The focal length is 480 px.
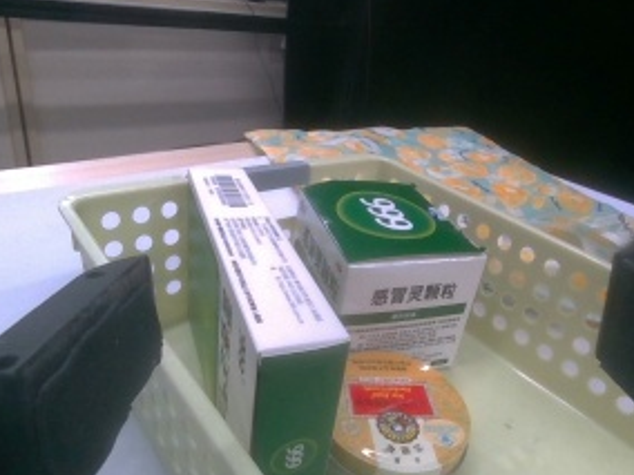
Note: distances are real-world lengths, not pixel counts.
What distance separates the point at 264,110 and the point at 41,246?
170.7cm

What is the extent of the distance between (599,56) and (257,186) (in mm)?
795

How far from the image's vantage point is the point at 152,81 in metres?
1.587

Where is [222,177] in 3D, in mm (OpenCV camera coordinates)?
(-46, -30, 239)

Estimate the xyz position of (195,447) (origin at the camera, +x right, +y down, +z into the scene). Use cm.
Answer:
(-3.9, 6.8, 15.6)

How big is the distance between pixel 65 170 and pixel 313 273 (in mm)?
355

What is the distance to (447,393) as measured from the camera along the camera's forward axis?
221 mm

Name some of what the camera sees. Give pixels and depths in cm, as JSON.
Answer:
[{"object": "long box", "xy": [264, 311], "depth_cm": 14.8}, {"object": "tin", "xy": [398, 420], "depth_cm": 20.6}]

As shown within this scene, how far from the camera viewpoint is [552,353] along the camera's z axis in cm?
25.9

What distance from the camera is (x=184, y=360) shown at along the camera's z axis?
0.837ft

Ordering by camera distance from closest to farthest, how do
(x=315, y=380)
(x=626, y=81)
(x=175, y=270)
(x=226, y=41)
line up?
(x=315, y=380), (x=175, y=270), (x=626, y=81), (x=226, y=41)

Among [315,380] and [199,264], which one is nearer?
[315,380]

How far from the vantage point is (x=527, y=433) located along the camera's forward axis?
236 millimetres

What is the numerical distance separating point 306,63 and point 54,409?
161.1 centimetres

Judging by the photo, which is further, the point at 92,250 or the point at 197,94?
the point at 197,94

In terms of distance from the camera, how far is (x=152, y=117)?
1647 millimetres

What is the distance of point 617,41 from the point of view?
2.590 ft

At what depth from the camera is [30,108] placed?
1.377 m
